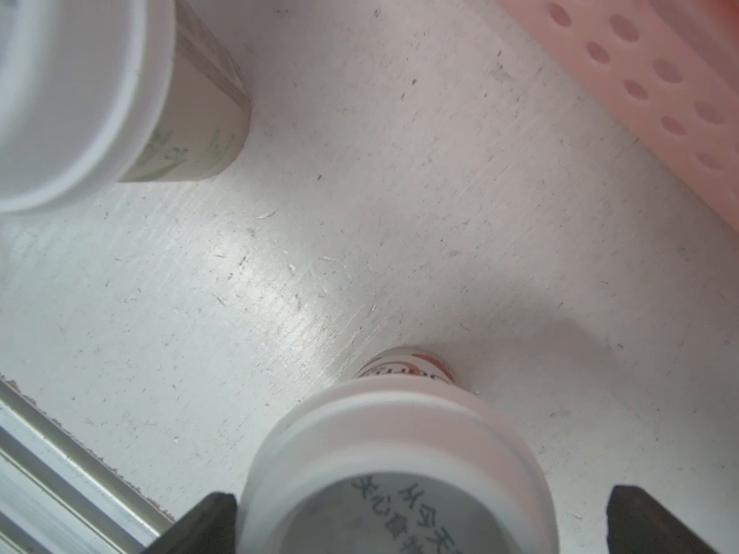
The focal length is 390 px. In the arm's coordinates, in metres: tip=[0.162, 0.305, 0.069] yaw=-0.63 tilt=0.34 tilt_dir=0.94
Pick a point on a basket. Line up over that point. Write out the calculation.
Basket: at (715, 70)
Going straight down, the gripper lands at: (415, 506)
Offset right in the image ≈ 0.061 m
Offset up in the image ≈ 0.094 m
Image right, in the arm's axes = (cos(yaw), sin(yaw)) = (cos(-0.63), sin(-0.63)) = (0.808, -0.589)
Image up, in the arm's axes = (-sin(yaw), cos(yaw)) = (0.589, 0.808)
Move = offset right × image right + offset up × image up = 0.061 × (0.808, -0.589) + 0.094 × (0.589, 0.808) = (0.105, 0.040) m
Target = tip + move = (0.162, 0.305) + (0.105, 0.040) = (0.267, 0.345) m
Length of the move = √(0.105² + 0.040²) = 0.112 m
Lined up before the move (within 0.02 m)? 0.112 ≥ 0.02, so no
